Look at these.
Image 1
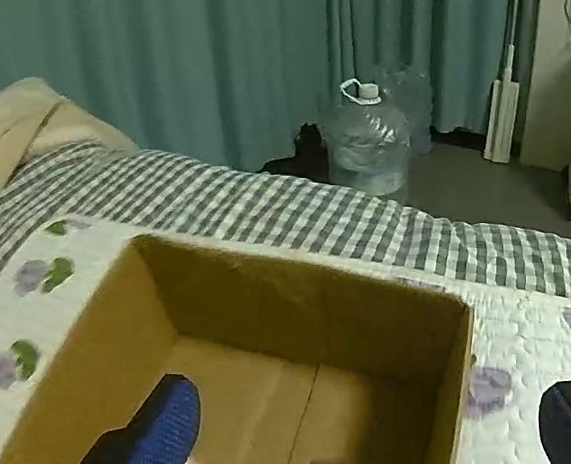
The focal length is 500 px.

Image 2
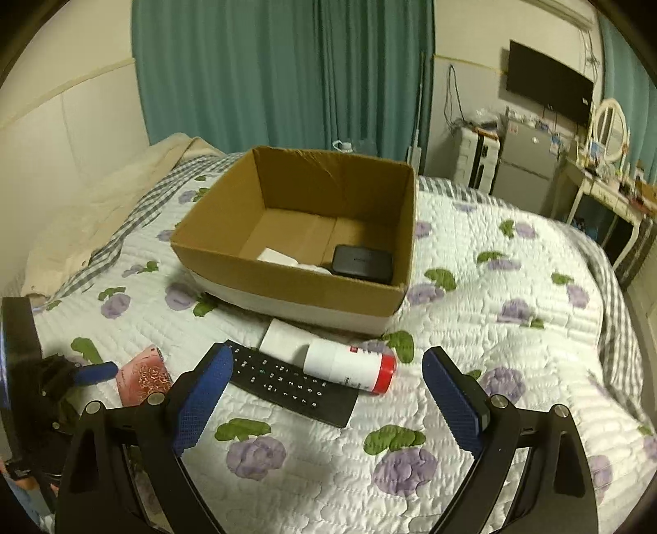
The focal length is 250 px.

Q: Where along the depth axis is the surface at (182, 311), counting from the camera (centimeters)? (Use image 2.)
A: 24.3
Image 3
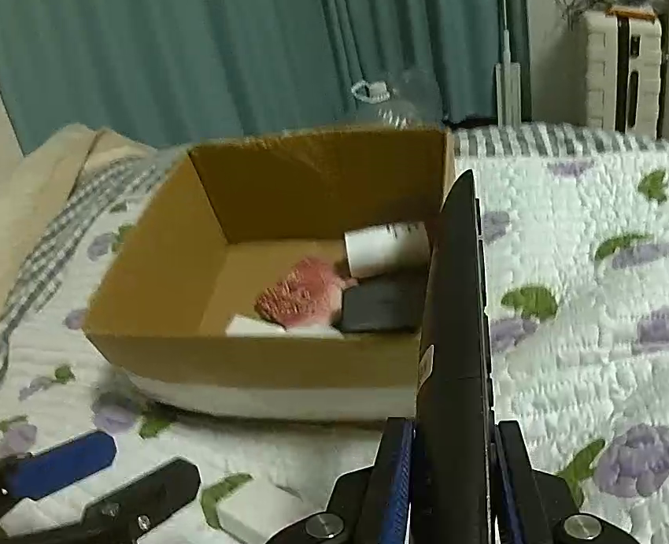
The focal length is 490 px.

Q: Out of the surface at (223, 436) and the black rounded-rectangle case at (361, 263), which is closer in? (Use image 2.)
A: surface at (223, 436)
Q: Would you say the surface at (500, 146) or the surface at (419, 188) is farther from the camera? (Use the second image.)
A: surface at (500, 146)
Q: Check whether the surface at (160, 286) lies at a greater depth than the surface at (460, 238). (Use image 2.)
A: no
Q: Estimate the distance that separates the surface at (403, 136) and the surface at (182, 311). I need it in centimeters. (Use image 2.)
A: 230.6
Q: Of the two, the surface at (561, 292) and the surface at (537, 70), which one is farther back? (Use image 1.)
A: surface at (537, 70)
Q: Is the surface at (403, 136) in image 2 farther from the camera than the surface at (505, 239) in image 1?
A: yes
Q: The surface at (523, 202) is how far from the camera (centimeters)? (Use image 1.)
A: 184.7
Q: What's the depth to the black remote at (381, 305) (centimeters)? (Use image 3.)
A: 31.9
